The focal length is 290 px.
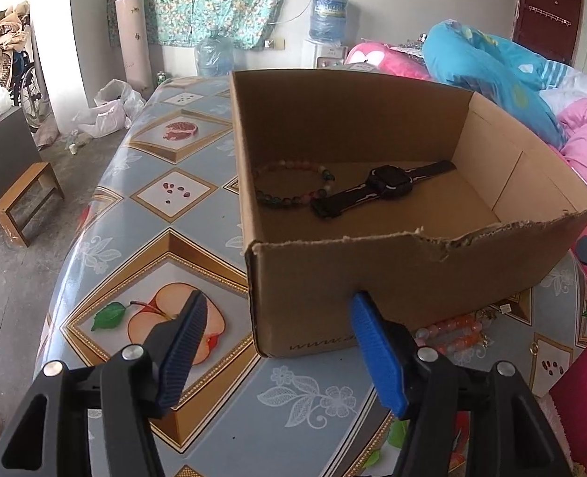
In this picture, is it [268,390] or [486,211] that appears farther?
[486,211]

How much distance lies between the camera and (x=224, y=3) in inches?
58.67

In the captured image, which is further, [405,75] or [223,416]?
[405,75]

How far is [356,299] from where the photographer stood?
117 millimetres

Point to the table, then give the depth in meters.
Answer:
(162, 249), 0.229 meters

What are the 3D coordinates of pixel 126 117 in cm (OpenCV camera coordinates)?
(-98.1, -71.1, 138.0)

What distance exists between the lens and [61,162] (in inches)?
44.84

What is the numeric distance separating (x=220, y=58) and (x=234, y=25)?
30.4cm

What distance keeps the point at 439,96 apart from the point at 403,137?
73 millimetres

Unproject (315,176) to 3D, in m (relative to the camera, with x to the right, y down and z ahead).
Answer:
(0.025, -0.068, 0.309)

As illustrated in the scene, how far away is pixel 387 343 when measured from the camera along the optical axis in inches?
3.29

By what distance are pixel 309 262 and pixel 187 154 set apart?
11.61 inches

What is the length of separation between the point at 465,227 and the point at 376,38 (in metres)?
2.32

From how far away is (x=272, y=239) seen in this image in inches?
9.65

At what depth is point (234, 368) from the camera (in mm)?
172

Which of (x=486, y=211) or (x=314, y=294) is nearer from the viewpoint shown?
(x=314, y=294)

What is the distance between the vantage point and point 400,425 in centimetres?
14.9

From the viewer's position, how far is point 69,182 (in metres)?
1.03

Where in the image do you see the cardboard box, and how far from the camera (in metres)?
(406, 286), 0.127 metres

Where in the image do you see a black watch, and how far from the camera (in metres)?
[381, 186], 0.285 metres
